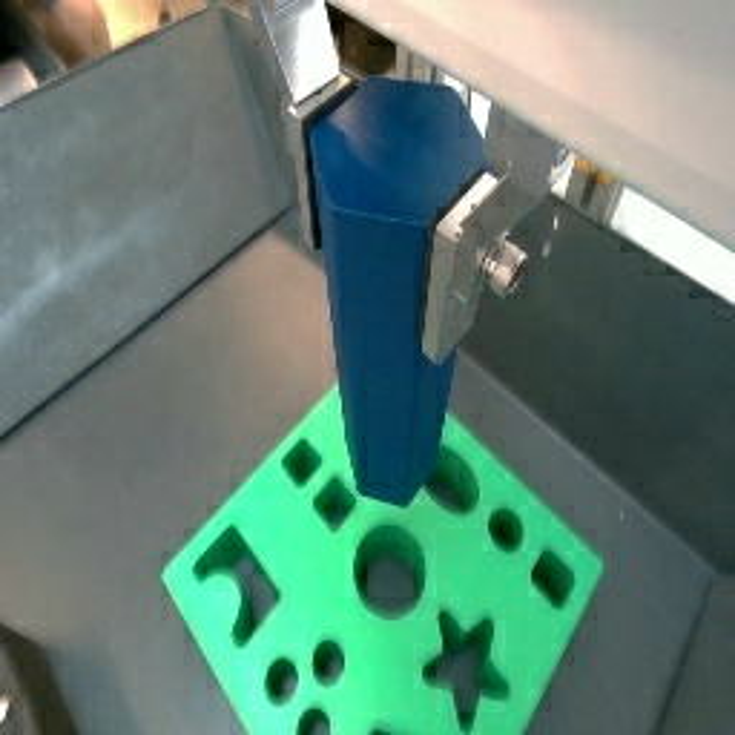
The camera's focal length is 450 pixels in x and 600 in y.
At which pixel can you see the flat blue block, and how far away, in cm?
I can't tell, because I don't see any flat blue block.

